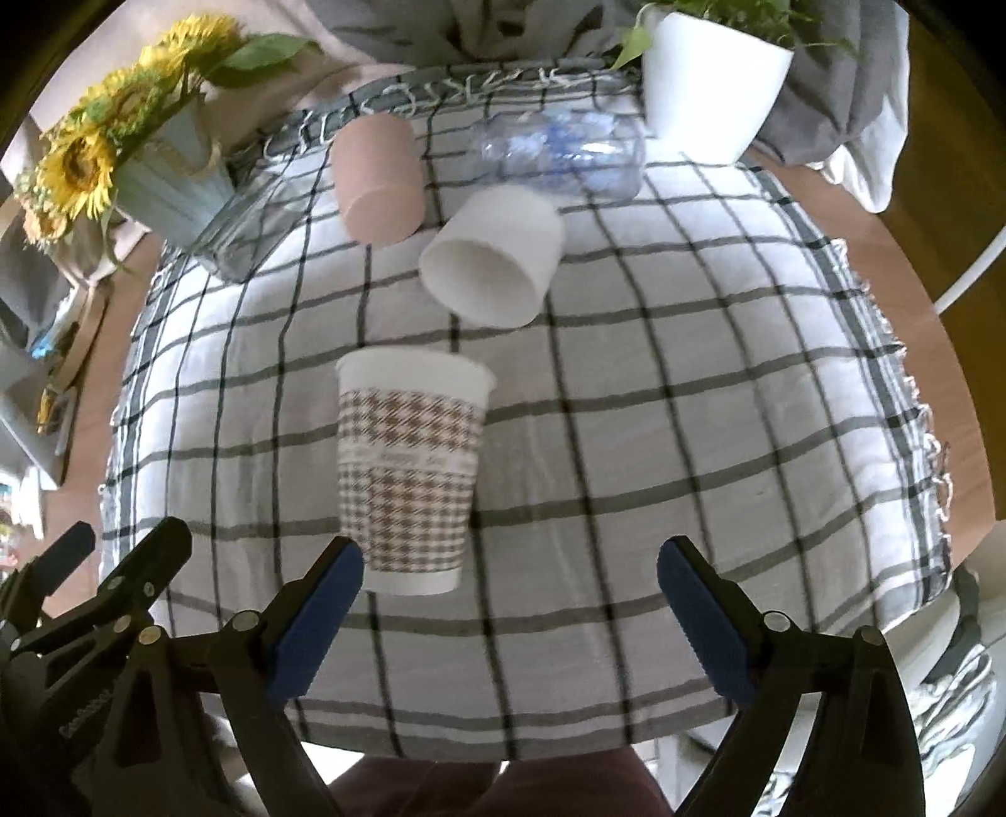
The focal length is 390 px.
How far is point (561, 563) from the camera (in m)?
0.176
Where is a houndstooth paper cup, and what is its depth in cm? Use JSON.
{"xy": [410, 406], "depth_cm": 13.8}
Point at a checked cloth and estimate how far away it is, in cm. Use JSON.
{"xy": [707, 378], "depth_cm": 19.9}
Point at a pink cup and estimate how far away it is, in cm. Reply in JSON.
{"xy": [375, 157], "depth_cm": 20.6}
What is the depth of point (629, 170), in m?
0.207
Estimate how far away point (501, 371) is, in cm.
20.9
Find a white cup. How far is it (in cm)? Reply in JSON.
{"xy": [490, 265], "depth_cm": 17.4}
